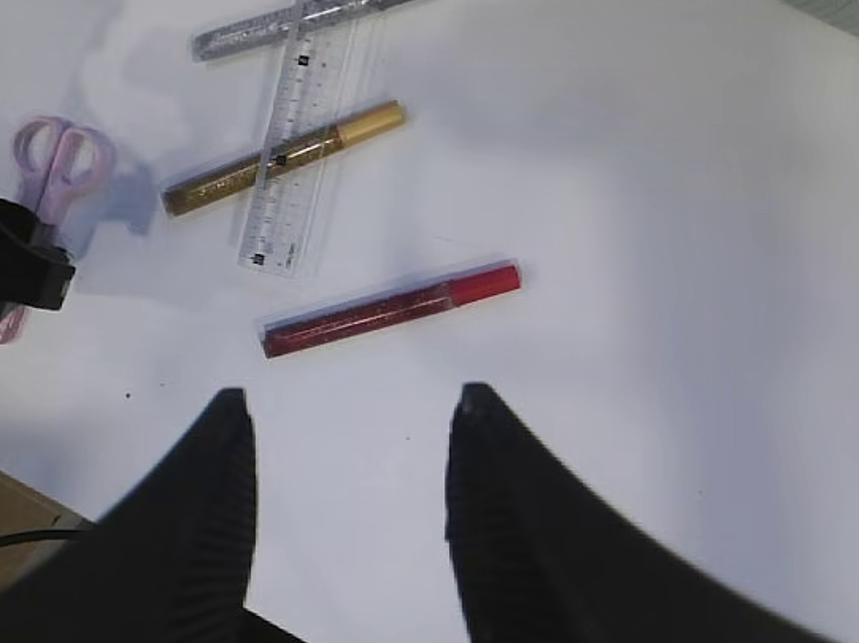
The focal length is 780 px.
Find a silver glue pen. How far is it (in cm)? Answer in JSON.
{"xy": [321, 10], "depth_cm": 38.5}
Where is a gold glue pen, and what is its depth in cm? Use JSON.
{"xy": [280, 157], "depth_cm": 38.6}
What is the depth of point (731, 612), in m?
0.064
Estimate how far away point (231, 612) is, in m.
0.100
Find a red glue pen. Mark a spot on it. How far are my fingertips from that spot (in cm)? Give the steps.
Where the fingertips would meet: pixel (346, 408), depth ≈ 12.1 cm
Red glue pen: pixel (391, 307), depth ≈ 37.6 cm
Forward = object depth − fingertip depth = 37.6 − 12.1 = 25.5 cm
Right of the fingertips ≈ 1.9 cm
Down from the fingertips ≈ 0.5 cm
Total distance = √(forward² + right² + down²) = √(25.5² + 1.9² + 0.5²) = 25.6 cm
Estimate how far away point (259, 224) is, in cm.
39.3
